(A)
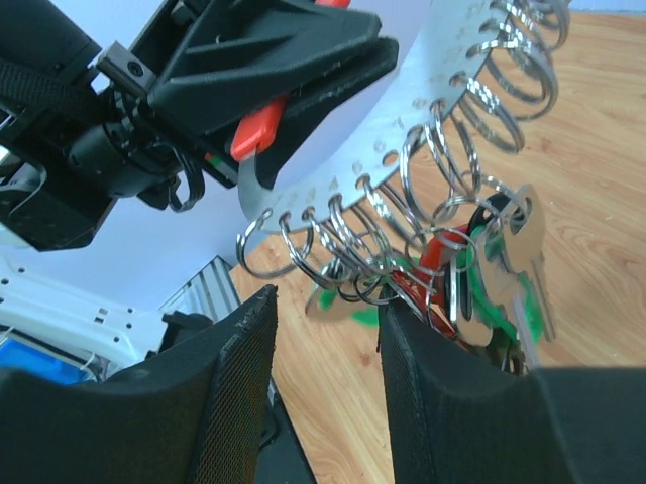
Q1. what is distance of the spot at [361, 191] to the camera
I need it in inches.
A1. 3.9

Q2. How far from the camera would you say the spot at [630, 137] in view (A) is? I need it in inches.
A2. 18.7

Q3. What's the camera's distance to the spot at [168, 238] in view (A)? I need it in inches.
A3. 31.1

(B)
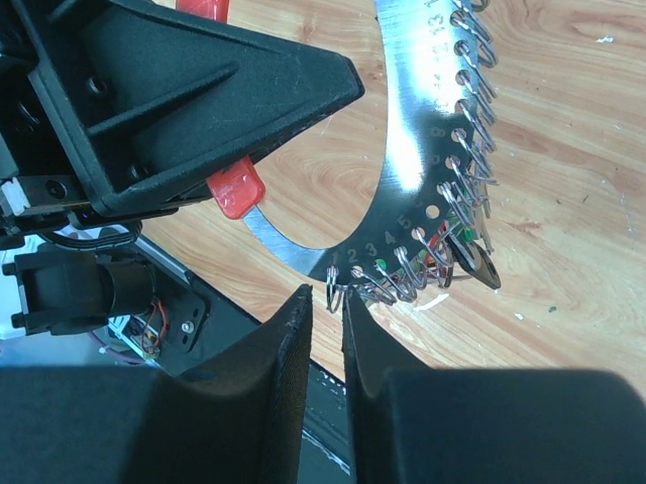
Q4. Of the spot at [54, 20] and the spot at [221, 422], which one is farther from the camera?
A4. spot at [54, 20]

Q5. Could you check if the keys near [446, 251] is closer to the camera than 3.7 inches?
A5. no

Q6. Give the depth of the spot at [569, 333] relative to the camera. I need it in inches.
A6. 12.7

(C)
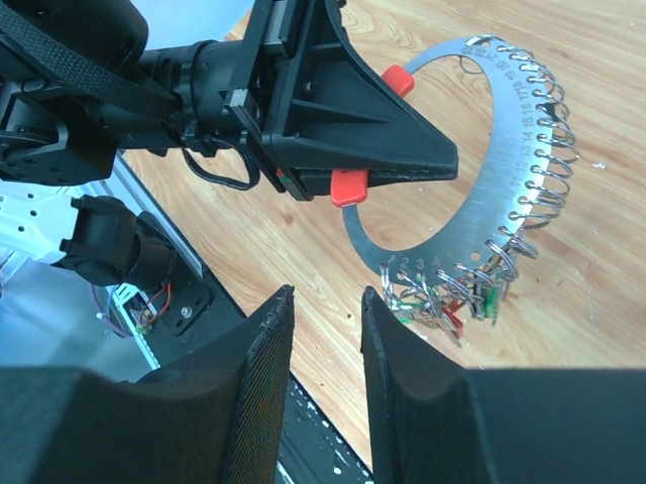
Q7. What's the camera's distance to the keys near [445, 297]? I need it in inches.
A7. 6.9

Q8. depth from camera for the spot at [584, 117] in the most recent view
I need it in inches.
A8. 16.2

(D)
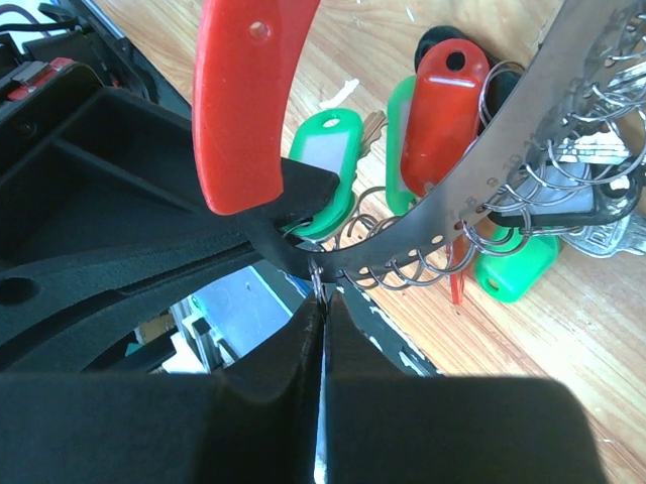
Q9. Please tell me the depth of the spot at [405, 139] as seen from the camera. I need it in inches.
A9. 5.2

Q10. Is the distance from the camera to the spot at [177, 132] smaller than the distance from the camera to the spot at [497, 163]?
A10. no

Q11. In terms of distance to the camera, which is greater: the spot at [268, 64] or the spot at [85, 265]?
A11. spot at [85, 265]

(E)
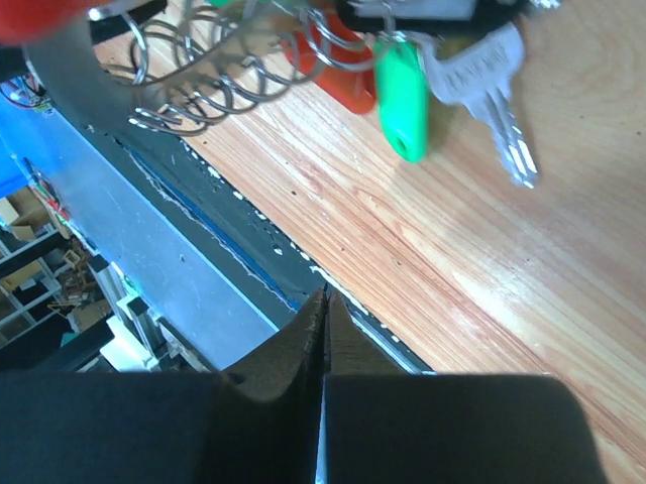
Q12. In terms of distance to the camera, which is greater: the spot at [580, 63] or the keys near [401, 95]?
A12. keys near [401, 95]

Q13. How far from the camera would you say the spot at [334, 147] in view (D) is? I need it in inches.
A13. 4.9

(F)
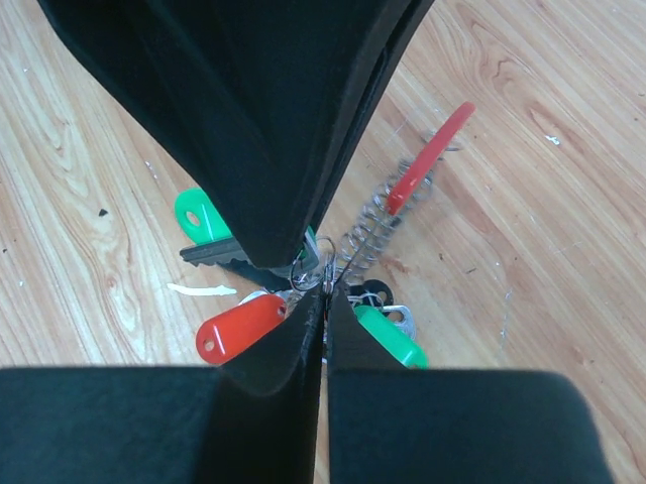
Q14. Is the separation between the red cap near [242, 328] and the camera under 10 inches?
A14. yes

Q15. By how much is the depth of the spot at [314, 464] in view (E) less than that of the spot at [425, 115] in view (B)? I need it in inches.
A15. 2.3

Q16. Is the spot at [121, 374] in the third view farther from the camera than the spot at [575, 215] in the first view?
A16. yes

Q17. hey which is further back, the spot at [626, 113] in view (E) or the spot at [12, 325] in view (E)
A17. spot at [12, 325] in view (E)

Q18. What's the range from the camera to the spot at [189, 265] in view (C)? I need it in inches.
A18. 22.2

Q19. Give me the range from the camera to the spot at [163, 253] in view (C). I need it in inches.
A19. 21.7

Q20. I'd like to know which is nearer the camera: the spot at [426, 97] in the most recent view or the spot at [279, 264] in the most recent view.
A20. spot at [279, 264] in the most recent view

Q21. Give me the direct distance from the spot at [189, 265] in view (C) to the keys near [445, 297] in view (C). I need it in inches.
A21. 17.6

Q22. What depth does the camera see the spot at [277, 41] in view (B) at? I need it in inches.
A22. 5.0

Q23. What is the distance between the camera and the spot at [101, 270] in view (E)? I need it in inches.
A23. 31.4

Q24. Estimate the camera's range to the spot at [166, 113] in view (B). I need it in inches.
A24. 5.4

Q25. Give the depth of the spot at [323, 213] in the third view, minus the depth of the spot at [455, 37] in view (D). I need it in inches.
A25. 15.0

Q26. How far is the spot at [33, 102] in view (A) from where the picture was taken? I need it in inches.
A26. 8.1

